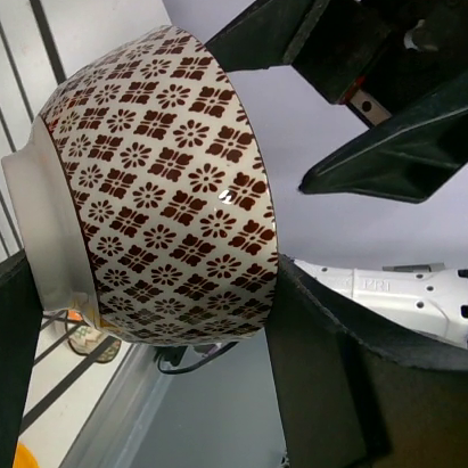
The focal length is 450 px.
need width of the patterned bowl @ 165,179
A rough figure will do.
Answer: Approx. 0.07 m
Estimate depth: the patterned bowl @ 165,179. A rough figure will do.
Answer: Approx. 0.11 m
